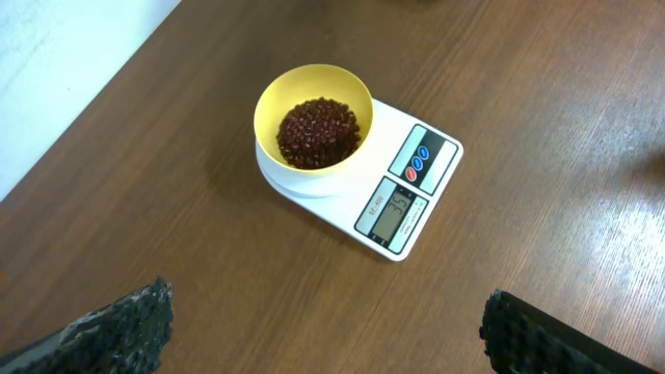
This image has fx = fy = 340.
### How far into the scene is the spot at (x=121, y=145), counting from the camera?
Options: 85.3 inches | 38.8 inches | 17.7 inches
17.7 inches

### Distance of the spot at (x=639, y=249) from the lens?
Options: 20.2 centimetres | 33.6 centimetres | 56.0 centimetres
33.6 centimetres

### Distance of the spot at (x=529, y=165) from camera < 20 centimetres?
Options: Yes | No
No

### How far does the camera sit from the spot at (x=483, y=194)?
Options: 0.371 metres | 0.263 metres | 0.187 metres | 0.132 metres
0.371 metres

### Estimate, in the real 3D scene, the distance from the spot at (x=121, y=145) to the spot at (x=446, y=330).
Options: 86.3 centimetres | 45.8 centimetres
45.8 centimetres

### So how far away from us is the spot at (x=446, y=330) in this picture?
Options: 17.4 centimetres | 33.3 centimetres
33.3 centimetres

